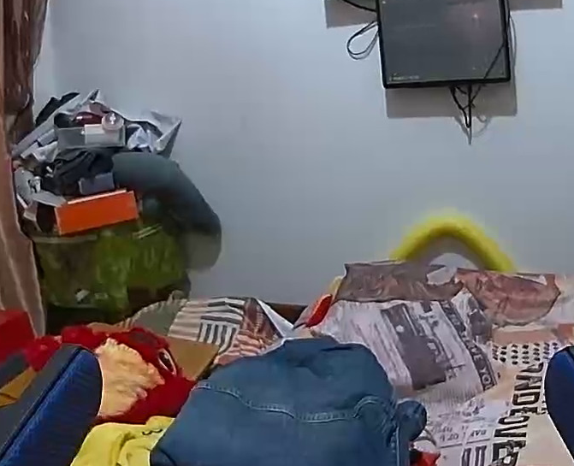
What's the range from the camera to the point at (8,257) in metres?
1.69m
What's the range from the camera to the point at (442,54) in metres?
1.42m
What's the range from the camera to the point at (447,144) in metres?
1.56m
